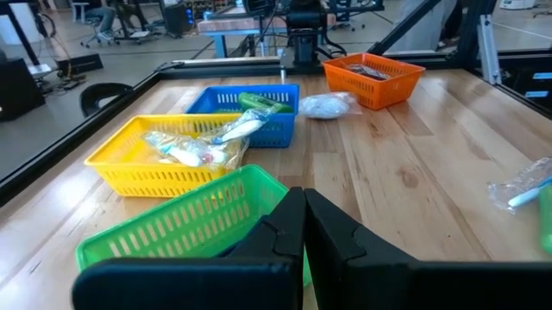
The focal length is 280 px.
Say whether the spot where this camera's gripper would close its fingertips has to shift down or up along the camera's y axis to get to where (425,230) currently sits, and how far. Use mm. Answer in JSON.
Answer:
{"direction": "down", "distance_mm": 49}

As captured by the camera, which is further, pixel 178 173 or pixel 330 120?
pixel 330 120

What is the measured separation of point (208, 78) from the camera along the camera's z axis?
686mm

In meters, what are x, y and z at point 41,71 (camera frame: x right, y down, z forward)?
(-2.855, -1.051, 3.343)

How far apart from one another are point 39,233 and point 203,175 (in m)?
0.18

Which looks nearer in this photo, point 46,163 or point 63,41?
point 46,163

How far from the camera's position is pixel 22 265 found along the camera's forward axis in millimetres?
252

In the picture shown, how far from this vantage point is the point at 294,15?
0.59m

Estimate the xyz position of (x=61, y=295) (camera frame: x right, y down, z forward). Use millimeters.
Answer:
(-176, 112, 225)

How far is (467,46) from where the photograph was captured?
1.997 ft

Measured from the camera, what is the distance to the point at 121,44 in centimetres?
481.4

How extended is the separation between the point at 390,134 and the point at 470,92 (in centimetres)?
24.4

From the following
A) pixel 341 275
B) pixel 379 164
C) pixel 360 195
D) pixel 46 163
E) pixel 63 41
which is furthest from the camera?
pixel 63 41

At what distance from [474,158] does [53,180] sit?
542mm

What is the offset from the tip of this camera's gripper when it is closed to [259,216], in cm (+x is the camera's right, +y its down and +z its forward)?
(-2.8, 3.8, 16.2)

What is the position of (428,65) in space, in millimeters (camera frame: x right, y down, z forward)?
(347, -215, 642)

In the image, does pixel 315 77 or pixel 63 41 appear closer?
pixel 315 77

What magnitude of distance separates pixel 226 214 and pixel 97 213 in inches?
6.23

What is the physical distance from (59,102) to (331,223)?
12.050 ft

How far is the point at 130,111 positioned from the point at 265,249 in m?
0.57

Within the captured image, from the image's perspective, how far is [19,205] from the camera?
0.32m

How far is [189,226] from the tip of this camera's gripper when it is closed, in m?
0.16

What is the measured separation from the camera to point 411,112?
18.33 inches

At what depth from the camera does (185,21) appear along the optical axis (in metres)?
4.65

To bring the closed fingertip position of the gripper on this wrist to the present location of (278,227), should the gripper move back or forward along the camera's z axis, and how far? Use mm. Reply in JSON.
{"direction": "back", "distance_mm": 38}

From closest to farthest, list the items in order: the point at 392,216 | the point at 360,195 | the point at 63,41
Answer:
the point at 392,216, the point at 360,195, the point at 63,41

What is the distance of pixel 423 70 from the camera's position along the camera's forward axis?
1.560ft
